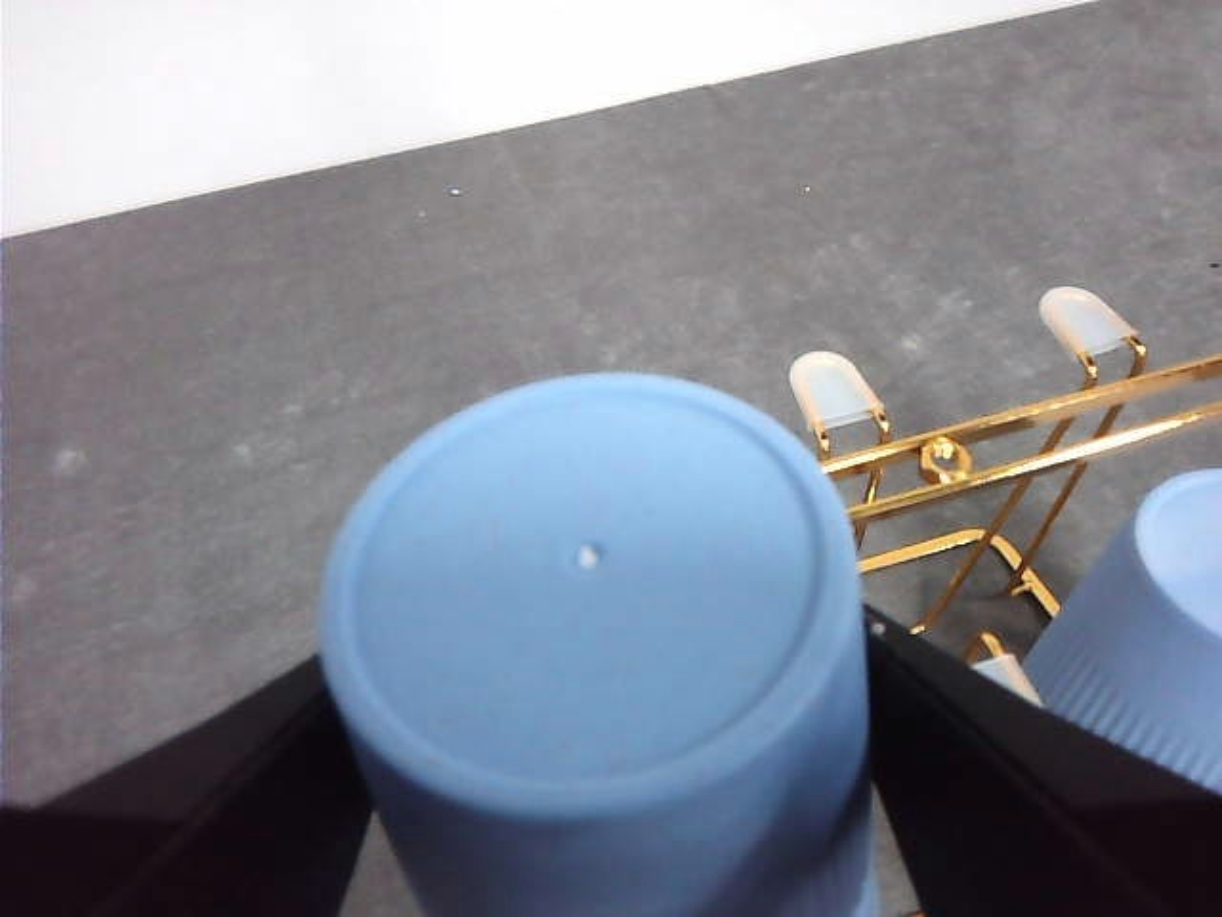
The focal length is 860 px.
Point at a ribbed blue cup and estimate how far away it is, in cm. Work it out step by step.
Pixel: (596, 654)
Edges: (324, 662), (862, 639)
Span in the image = √((862 − 324)² + (662 − 639)²) = 538 px
True span ≈ 5.4 cm
Distance = focal length × true span / span in the image = 860 × 5.4 / 538 = 8.6 cm
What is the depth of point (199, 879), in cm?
7.8
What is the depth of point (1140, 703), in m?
0.211
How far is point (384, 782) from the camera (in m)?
0.084
